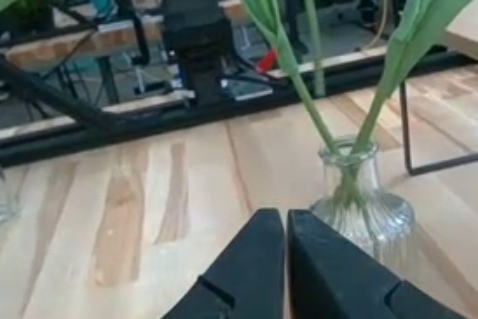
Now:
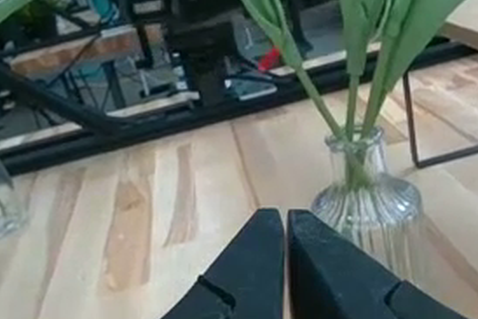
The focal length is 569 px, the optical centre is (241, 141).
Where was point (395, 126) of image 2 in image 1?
[389, 132]
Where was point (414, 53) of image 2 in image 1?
[415, 60]
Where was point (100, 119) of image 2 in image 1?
[94, 114]
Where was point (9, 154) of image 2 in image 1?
[1, 145]
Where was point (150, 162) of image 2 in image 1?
[143, 159]
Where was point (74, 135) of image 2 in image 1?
[67, 128]
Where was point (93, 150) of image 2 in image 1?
[86, 145]
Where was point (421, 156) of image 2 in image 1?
[414, 163]
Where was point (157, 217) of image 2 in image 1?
[149, 214]
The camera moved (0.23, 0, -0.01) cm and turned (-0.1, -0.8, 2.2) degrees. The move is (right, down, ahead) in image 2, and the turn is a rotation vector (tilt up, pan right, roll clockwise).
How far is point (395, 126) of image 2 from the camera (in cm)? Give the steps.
Same point in image 1: (389, 132)
Lens distortion: small
Without the rotation = (389, 132) rotated by (0.1, 0.8, -2.2) degrees = (397, 125)
Shift in x = 397 - 395 = 2 px, too small to triangulate
Depth ~ 59.6 cm
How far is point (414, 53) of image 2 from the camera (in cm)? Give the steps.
Same point in image 1: (415, 60)
Lens distortion: small
Without the rotation = (415, 60) rotated by (0.1, 0.8, -2.2) degrees = (420, 52)
Shift in x = 420 - 414 = 6 px, too small to triangulate
Depth ~ 25.6 cm
